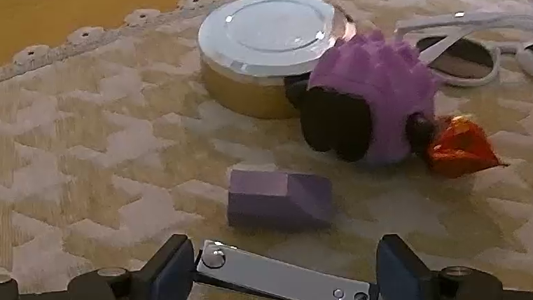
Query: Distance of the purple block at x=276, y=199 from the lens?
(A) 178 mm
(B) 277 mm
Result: A
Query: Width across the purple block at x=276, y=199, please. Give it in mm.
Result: 20 mm
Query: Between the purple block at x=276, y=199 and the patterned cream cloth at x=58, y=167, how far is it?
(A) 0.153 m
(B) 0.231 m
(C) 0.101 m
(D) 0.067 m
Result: C
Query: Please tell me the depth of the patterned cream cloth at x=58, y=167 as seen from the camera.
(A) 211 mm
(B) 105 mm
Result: A
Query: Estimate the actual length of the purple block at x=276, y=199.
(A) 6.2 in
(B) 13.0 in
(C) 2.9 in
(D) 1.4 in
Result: D
